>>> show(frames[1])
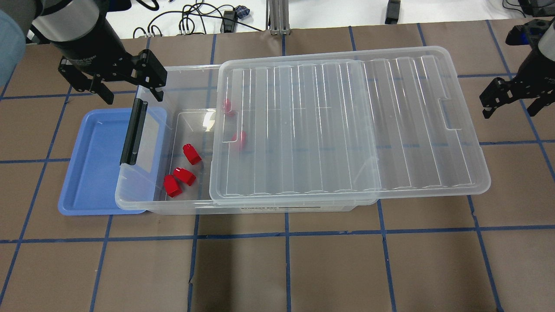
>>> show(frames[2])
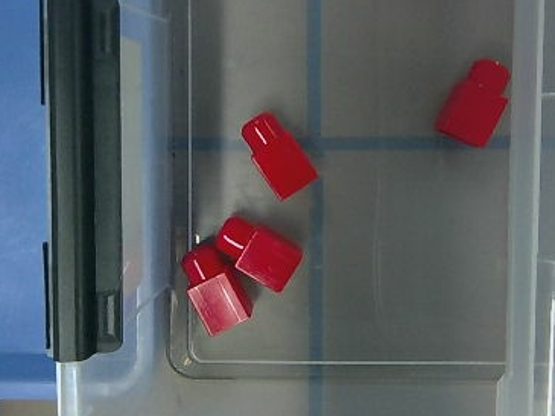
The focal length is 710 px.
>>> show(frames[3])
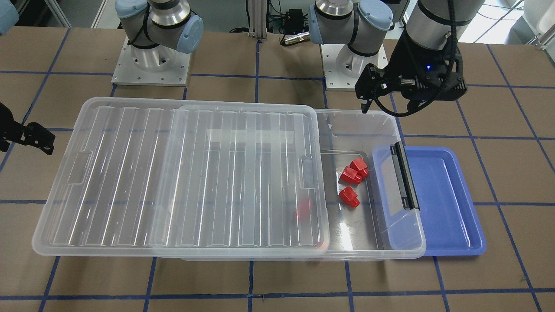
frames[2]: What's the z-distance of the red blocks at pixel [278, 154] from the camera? Approx. 46.5 centimetres
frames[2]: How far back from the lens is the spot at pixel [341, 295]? Approx. 51.6 centimetres
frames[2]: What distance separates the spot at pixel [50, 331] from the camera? Approx. 34.4 centimetres
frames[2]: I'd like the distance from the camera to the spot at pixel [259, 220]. Approx. 50.8 centimetres
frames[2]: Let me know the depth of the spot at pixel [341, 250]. Approx. 51.1 centimetres
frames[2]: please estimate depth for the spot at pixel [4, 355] Approx. 51.9 centimetres
